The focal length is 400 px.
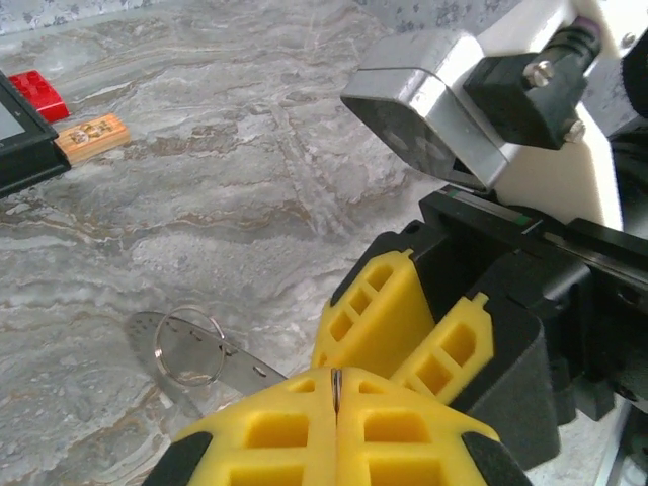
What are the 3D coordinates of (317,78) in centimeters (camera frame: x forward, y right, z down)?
(52.8, -1.5, -22.0)

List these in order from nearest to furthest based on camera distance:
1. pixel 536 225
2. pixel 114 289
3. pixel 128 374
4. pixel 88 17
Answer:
pixel 536 225, pixel 128 374, pixel 114 289, pixel 88 17

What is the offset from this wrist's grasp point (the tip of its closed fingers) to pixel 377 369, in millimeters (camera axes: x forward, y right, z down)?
(56, 17, 12)

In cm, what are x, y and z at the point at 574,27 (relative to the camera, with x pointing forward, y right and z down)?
(9.3, 5.8, -5.1)

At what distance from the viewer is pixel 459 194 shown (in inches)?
6.26

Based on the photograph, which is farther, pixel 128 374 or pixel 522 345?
pixel 128 374

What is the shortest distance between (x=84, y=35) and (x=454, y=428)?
568mm

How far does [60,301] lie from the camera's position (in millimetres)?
298

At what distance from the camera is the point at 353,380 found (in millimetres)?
82

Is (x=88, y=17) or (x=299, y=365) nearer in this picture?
(x=299, y=365)

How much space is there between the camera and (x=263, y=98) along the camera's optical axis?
0.479 m

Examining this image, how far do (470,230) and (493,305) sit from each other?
34 millimetres

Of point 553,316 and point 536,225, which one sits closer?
point 553,316

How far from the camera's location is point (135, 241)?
339 millimetres

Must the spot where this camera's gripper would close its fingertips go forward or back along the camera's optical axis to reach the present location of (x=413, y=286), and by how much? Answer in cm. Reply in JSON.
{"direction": "forward", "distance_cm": 5.2}

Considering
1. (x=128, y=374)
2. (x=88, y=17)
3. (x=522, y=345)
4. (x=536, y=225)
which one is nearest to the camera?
(x=522, y=345)

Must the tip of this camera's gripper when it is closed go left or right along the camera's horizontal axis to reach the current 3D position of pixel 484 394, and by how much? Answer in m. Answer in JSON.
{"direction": "right", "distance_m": 0.037}

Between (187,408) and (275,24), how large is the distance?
1.713ft

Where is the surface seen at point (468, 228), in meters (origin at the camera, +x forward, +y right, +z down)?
(0.138, 0.048, -0.005)

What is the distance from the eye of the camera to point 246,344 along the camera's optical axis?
318 millimetres

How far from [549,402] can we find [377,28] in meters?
0.660

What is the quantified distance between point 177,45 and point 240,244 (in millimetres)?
299

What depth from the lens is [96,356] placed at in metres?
0.285

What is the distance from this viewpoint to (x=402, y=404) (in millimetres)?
72

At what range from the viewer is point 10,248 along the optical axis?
309mm

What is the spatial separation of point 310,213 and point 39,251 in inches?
9.20

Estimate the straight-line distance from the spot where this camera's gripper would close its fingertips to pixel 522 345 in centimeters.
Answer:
4.9
